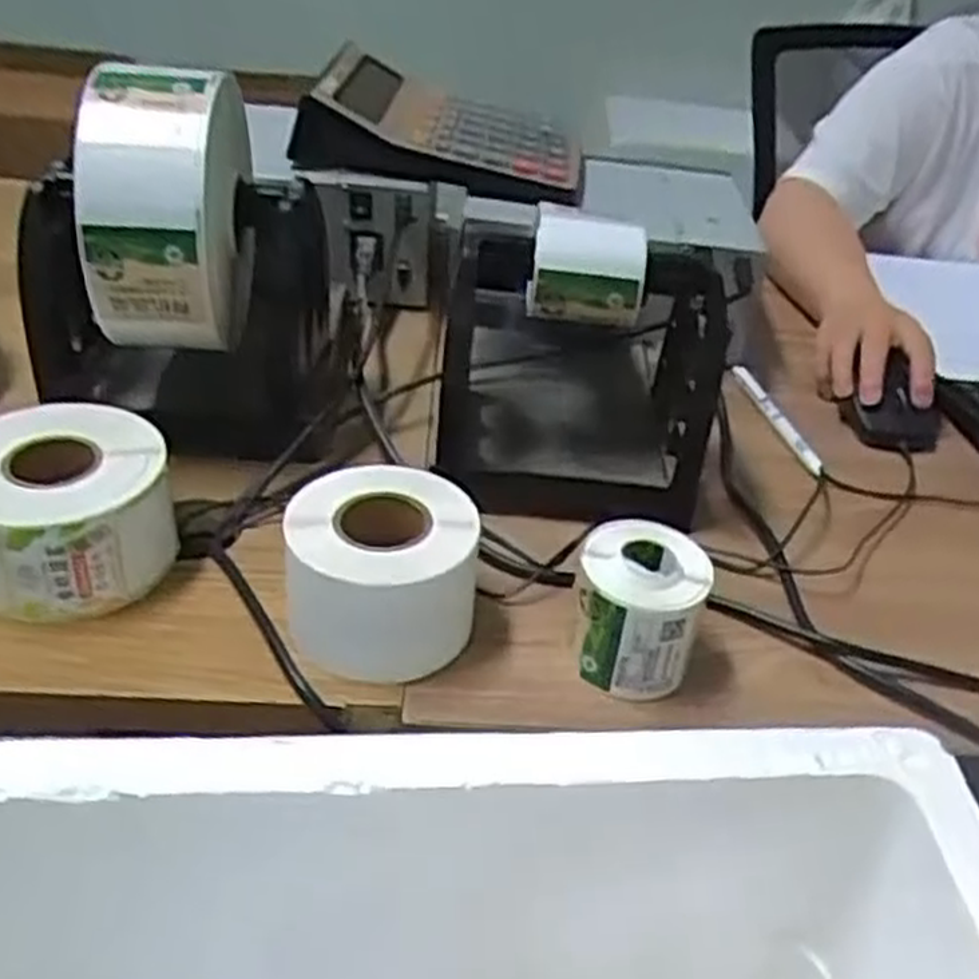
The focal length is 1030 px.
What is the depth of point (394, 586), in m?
0.450
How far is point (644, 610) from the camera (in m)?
0.458
